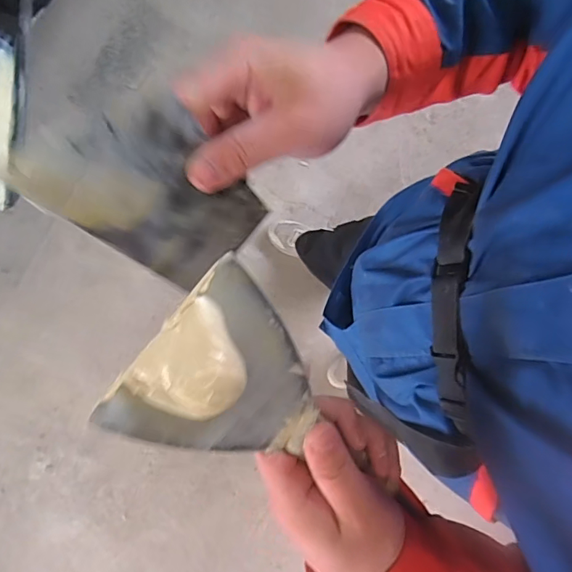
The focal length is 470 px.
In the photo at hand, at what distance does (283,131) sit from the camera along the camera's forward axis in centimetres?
23.9

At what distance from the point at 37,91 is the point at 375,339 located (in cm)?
161.4

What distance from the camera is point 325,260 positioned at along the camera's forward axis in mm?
1369

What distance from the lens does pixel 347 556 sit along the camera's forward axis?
266 millimetres

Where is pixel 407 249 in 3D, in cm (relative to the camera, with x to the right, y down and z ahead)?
(11.9, -3.7, 45.5)

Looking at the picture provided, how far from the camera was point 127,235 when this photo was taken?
0.24m

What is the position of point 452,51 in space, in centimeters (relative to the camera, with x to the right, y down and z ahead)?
(11.2, -15.7, 30.1)

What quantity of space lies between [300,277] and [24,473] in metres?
1.07

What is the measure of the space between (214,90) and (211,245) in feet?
0.30

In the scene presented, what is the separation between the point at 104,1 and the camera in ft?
5.39

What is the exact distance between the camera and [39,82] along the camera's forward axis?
1.61 m

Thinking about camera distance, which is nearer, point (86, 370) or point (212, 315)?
point (212, 315)

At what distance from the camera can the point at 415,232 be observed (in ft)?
1.48

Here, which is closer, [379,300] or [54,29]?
[379,300]

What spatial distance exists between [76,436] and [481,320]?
1.58 meters

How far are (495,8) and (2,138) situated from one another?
1027mm

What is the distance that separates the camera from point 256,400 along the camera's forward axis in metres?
0.25

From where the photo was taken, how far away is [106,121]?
198mm

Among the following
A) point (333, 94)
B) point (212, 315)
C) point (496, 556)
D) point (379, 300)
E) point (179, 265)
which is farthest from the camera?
point (379, 300)

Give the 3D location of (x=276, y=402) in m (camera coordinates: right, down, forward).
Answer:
(-0.005, 0.062, 0.260)

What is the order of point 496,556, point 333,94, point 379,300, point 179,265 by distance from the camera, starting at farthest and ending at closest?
point 379,300, point 496,556, point 179,265, point 333,94

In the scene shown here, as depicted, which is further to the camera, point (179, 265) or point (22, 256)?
point (22, 256)

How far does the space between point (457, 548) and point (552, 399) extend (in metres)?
0.15
